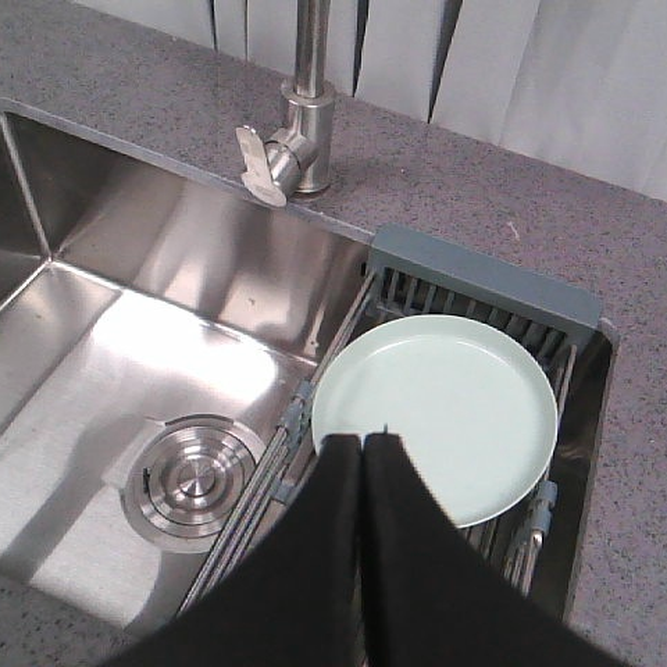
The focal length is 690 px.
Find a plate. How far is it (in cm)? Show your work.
Position in the image: (441, 381)
Edges: (340, 354), (547, 465)
Size in the image = √((547 - 340)² + (465 - 354)²) = 235 px
Real size ≈ 17.9 cm
Distance = focal length × real size / size in the image = 690 × 17.9 / 235 = 52.6 cm
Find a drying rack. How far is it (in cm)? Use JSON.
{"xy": [418, 274], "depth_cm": 57.0}
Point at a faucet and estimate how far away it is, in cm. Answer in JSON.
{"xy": [286, 166], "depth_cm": 53.4}
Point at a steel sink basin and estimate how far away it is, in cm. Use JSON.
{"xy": [122, 313], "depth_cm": 74.2}
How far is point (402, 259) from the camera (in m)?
0.57
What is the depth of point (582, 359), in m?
0.56
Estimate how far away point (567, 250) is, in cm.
59.6
